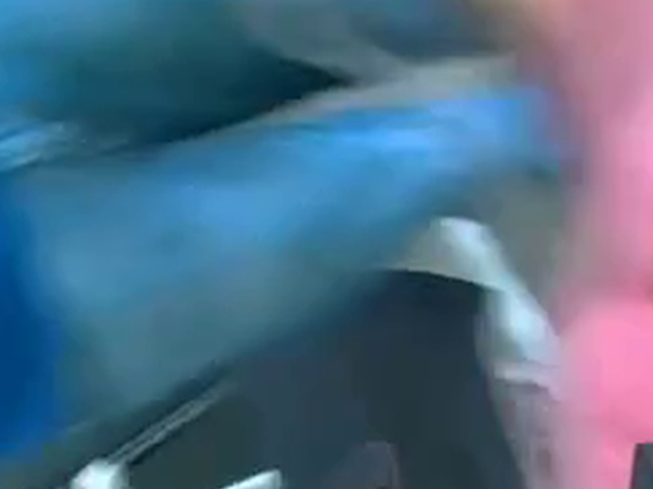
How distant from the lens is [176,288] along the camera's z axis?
2.308 ft

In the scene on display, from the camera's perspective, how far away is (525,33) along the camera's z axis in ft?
1.071

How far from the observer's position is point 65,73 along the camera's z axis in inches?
27.78

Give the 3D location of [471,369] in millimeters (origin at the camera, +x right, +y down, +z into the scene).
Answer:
(163, 139, 954)

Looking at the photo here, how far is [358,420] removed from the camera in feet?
3.720

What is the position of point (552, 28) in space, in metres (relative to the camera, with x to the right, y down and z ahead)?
(0.082, -0.078, 0.316)

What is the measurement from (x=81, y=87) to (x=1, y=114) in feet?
0.227

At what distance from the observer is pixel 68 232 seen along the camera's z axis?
2.184 ft

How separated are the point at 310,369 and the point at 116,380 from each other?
50.8 centimetres

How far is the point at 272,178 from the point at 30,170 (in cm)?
19.9

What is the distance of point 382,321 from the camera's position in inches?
40.41

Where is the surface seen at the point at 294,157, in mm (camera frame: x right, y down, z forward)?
(-26, -77, 806)

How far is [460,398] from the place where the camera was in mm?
982

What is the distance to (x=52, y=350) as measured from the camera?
0.644m

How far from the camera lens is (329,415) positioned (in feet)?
3.858

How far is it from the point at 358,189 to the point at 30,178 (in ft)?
0.928
